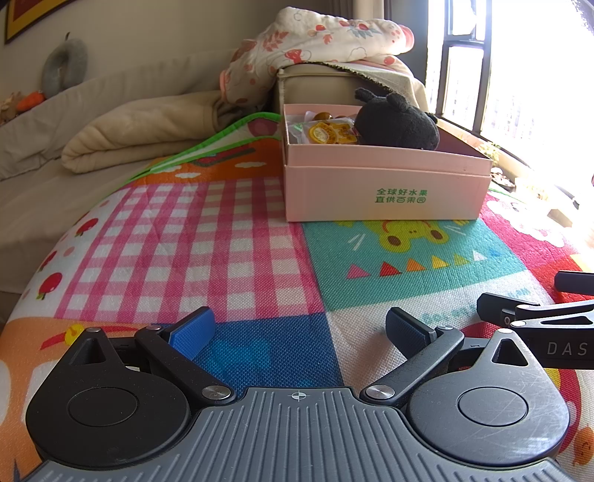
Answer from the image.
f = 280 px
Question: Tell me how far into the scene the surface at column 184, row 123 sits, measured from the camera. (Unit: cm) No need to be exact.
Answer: 52cm

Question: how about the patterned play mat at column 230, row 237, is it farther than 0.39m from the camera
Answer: no

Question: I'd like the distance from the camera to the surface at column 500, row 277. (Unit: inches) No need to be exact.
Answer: 7in

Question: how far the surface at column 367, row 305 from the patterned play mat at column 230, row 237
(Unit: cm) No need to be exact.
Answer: 12cm

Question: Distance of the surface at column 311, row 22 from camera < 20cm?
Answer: no

